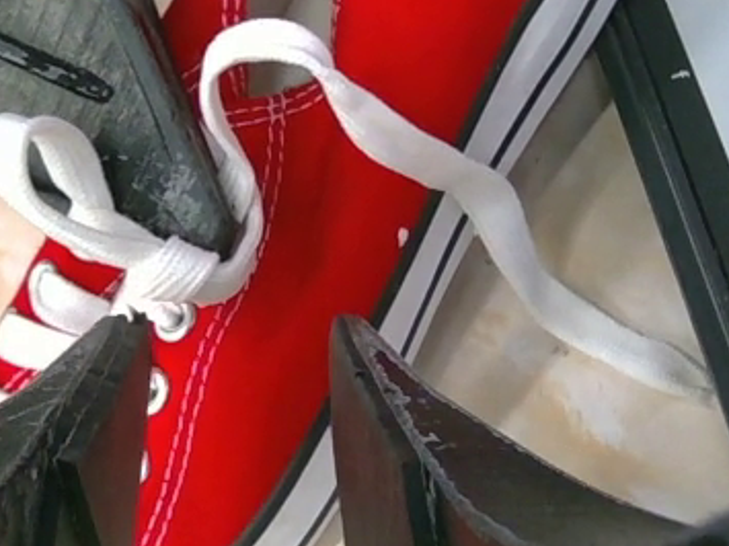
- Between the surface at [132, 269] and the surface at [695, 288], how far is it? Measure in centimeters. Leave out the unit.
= 10.4
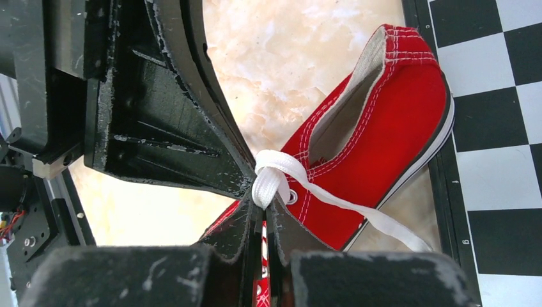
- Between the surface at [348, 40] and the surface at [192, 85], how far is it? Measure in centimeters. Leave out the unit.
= 16.7
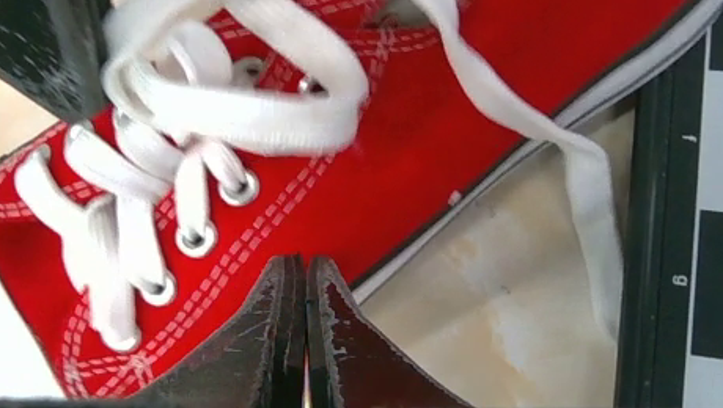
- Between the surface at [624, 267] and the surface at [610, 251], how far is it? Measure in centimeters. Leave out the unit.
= 1.4
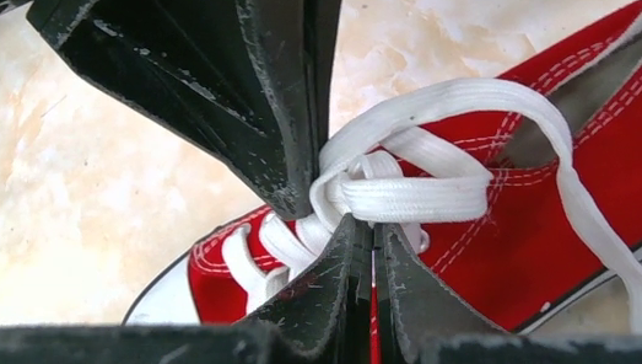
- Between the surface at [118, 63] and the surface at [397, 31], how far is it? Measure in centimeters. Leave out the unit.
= 14.4
